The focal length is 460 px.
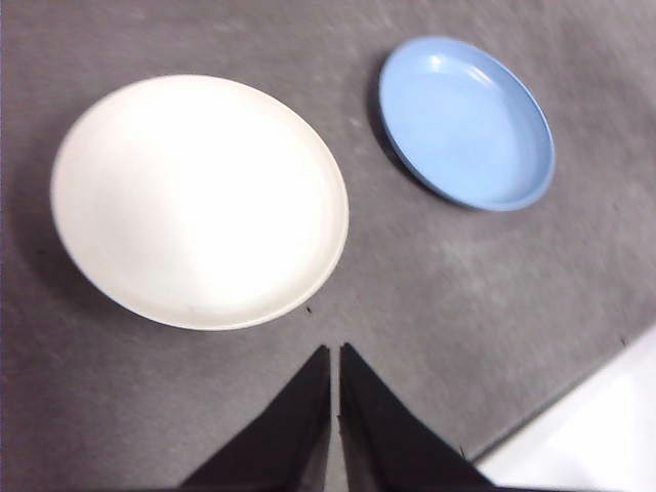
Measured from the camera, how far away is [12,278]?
11.39 inches

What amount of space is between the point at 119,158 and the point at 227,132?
8.4 centimetres

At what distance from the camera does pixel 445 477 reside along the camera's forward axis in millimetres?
68

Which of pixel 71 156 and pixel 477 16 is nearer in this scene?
pixel 71 156

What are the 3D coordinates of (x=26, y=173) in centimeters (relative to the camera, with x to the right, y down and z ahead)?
(-20.9, -4.9, 31.6)

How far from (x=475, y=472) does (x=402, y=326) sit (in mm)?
310

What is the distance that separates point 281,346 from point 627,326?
1.175 feet

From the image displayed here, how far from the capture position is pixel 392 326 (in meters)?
0.37

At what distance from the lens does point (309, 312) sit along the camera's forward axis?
354mm

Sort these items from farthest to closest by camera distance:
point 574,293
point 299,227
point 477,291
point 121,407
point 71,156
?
point 574,293
point 477,291
point 299,227
point 71,156
point 121,407

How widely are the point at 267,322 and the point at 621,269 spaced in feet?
1.28

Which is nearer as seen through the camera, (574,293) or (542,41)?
(574,293)

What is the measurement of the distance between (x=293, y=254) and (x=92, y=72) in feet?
0.69

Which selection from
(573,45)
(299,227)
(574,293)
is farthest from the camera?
(573,45)

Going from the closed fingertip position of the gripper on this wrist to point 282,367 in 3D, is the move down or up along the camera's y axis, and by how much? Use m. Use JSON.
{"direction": "down", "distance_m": 0.056}

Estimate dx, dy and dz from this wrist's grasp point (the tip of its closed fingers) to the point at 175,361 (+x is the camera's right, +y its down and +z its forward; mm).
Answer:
(-106, 45, 182)

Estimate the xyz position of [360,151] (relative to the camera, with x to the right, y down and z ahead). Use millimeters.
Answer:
(23, -88, 430)

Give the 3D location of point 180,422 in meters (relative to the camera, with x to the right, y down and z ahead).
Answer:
(-0.097, 0.110, 0.293)

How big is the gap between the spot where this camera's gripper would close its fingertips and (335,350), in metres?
0.23

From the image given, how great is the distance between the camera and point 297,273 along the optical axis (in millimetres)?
343

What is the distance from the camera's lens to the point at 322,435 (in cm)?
10.1

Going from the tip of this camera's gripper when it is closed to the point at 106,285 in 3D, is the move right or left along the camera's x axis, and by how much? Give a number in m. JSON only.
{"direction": "left", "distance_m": 0.141}

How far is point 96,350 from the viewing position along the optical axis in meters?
0.29

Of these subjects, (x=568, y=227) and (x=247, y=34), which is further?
(x=568, y=227)

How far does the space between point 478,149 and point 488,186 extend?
0.04 metres

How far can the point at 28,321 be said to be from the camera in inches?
11.17

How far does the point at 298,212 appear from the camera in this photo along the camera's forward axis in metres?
0.37
